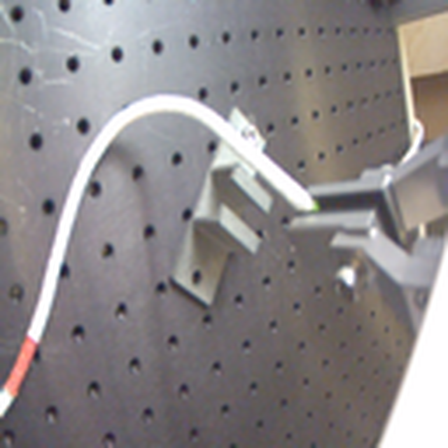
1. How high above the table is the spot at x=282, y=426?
0.000 metres
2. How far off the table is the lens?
0.181 metres
